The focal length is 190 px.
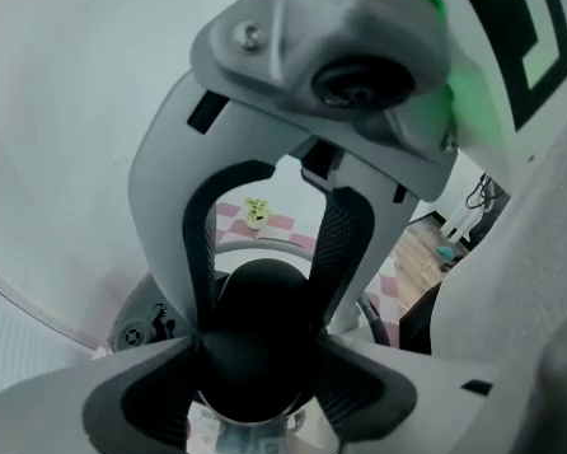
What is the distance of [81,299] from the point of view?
1.170ft

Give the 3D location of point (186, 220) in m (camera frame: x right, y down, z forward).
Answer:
(-0.039, -0.003, 0.071)

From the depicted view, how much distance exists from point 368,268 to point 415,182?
5.1 centimetres

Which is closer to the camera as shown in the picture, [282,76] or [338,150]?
[282,76]

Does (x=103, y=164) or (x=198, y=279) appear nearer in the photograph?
(x=198, y=279)

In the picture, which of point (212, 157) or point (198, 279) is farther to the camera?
point (198, 279)

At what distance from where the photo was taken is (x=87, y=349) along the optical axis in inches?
12.20

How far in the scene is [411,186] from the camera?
0.276 ft

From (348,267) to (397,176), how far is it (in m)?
0.052

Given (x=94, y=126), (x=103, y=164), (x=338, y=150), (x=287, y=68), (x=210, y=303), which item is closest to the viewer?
(x=287, y=68)

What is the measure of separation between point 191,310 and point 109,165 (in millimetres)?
524

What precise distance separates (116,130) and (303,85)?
0.527 meters

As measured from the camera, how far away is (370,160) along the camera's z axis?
0.074 metres

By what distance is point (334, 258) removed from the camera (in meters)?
0.107

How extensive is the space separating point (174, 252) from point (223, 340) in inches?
1.85

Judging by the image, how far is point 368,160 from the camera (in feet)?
0.241

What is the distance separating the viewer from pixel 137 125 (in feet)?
1.175

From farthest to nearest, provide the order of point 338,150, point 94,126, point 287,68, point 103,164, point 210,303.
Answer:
point 103,164, point 94,126, point 210,303, point 338,150, point 287,68

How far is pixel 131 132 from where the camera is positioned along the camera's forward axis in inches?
14.13

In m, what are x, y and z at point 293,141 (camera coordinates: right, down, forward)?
(0.004, -0.030, 0.065)

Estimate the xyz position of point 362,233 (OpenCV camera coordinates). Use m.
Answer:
(0.040, 0.003, 0.096)

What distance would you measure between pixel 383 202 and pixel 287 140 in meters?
0.053

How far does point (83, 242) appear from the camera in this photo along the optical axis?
16.35 inches
